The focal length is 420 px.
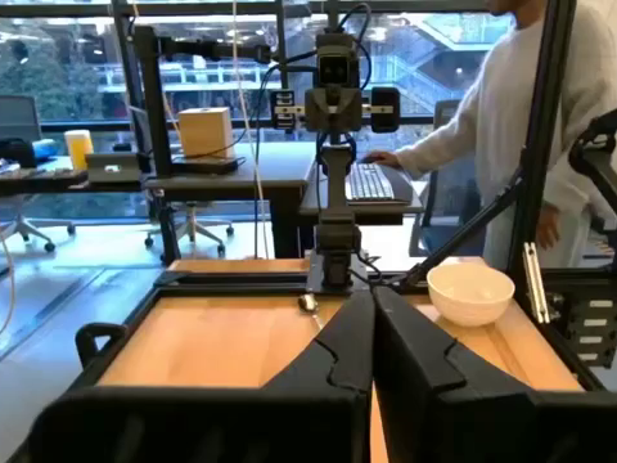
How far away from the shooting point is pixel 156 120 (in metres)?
1.183

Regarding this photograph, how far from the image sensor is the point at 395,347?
84mm

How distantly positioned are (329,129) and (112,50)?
3.502 metres

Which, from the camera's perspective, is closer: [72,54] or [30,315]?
[30,315]

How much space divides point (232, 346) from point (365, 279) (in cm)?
29.7

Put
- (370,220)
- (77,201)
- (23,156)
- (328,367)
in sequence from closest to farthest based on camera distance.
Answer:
(328,367), (370,220), (23,156), (77,201)

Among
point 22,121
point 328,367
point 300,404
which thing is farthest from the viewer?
point 22,121

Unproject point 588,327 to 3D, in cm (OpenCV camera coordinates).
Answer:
(57.3, 19.6, 81.1)

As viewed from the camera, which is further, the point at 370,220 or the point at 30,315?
the point at 30,315

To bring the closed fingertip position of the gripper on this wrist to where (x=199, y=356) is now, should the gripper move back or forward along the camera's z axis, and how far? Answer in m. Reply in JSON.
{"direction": "forward", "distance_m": 0.574}

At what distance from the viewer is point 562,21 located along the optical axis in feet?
2.103

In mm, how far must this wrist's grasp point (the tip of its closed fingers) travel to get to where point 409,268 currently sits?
809

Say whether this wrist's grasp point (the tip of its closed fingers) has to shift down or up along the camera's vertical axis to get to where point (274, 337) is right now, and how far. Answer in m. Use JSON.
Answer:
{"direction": "down", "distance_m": 0.162}

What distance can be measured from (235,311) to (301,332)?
0.149m

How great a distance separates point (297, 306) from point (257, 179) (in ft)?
1.518

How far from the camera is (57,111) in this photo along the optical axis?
358.9cm

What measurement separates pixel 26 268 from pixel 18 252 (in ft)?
1.186

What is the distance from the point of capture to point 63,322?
2.510m

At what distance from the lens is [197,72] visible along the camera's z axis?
10.971ft

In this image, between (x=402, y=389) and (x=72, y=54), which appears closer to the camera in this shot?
(x=402, y=389)

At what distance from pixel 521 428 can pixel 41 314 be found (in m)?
3.078

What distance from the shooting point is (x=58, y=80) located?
11.490ft

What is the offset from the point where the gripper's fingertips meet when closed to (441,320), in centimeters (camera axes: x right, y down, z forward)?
(22.5, 14.2, 63.3)

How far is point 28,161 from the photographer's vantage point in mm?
2442

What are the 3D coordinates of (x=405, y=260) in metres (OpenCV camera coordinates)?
(0.224, 0.066, 0.945)

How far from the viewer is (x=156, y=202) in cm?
132.1

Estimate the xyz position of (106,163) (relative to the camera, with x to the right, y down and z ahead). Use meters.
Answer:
(-0.969, -0.324, 2.058)
